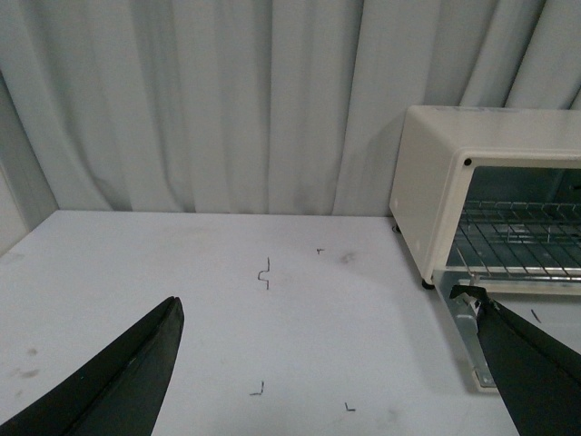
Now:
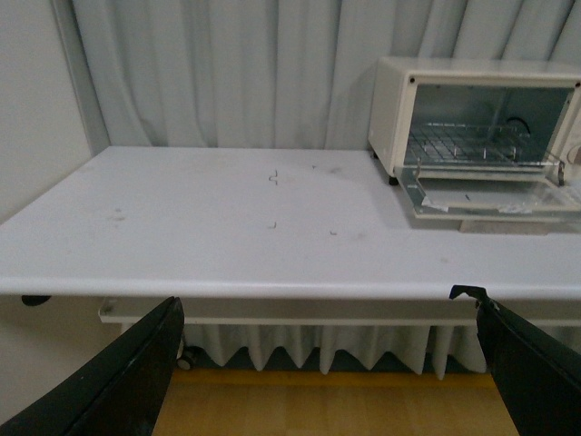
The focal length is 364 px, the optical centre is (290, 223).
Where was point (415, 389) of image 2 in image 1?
hidden
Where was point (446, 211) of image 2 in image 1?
hidden
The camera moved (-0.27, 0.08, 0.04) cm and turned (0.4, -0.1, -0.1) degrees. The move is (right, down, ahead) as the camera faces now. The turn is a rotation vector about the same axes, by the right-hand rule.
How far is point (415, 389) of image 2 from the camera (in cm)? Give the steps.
Same point in image 1: hidden, so can't triangulate
Depth by eye ≈ 97.3 cm
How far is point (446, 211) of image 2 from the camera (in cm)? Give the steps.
Same point in image 1: hidden, so can't triangulate
Depth by eye ≈ 51.3 cm
